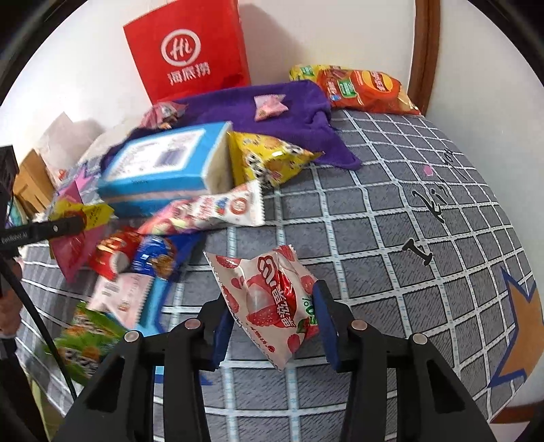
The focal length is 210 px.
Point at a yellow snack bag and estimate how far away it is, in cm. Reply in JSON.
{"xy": [269, 160], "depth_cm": 17.9}
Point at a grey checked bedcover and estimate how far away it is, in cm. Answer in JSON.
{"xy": [391, 238], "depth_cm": 16.6}
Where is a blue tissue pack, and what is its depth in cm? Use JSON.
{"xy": [163, 163], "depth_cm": 16.5}
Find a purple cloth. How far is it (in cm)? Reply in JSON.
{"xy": [299, 112], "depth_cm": 29.9}
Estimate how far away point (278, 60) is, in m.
0.396
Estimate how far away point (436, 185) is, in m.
0.198
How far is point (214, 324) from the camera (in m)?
0.078
